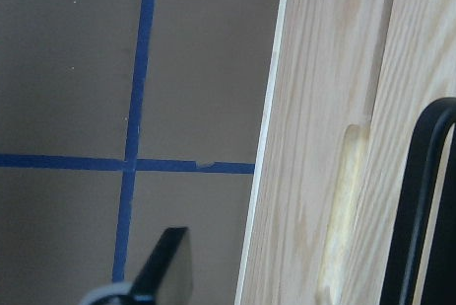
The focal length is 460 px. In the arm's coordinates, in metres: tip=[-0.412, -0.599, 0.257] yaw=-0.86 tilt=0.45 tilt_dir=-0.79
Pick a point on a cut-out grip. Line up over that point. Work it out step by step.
Cut-out grip: pixel (338, 219)
Going straight down, the gripper lands at: (183, 127)
Offset right in the picture ≈ 0.065 m
Offset up in the picture ≈ -0.041 m
Picture right, in the arm's axes = (cos(yaw), sin(yaw)) = (cos(-0.86), sin(-0.86)) = (0.652, -0.758)
Picture up, in the arm's axes = (-sin(yaw), cos(yaw)) = (0.758, 0.652)
Move = offset right × picture right + offset up × picture up = 0.065 × (0.652, -0.758) + (-0.041) × (0.758, 0.652) = (0.011, -0.076) m
Goal = tip + move = (-0.412, -0.599) + (0.011, -0.076) = (-0.401, -0.675) m
Distance to move = √(0.011² + (-0.076)²) = 0.077 m
Already lined up (within 0.02 m)? 0.077 ≥ 0.02, so no
